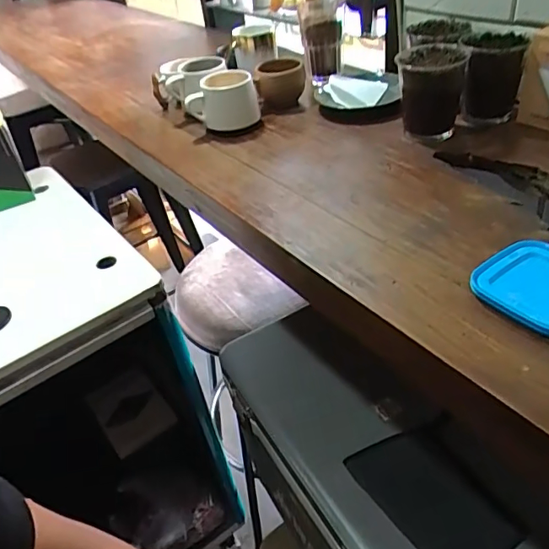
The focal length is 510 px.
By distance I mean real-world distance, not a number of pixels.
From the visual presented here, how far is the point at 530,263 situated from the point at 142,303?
22.44 inches

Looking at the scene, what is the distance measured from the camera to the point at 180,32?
4.590ft

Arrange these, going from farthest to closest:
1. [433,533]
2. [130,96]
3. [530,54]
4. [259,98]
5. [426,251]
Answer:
1. [130,96]
2. [259,98]
3. [530,54]
4. [433,533]
5. [426,251]

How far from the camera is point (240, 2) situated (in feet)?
4.204

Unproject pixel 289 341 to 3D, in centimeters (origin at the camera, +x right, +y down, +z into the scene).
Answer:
(2.4, 10.6, 81.7)

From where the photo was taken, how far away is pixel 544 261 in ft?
1.542

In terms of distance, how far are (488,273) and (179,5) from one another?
1468 mm

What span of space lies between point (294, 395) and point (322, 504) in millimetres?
156

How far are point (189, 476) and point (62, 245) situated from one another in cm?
62.4

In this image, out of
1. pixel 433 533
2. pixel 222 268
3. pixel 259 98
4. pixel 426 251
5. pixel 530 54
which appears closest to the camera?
pixel 426 251

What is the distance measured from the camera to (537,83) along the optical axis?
2.151ft

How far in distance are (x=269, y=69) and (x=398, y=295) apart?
525mm

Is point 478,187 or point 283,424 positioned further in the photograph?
point 283,424

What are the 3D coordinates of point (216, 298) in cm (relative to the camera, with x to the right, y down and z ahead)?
(-11.7, 4.9, 103.5)

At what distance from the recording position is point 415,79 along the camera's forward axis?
65.2cm

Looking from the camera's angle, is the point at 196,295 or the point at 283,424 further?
the point at 196,295

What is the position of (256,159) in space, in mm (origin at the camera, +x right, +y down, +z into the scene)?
(-25, -163, 731)

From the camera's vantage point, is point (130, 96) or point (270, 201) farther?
point (130, 96)

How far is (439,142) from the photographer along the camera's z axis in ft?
2.236

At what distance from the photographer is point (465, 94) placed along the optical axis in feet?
2.269

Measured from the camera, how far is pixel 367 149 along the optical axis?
2.338 ft

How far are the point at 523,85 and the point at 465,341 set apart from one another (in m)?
0.430

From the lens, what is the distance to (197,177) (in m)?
0.692
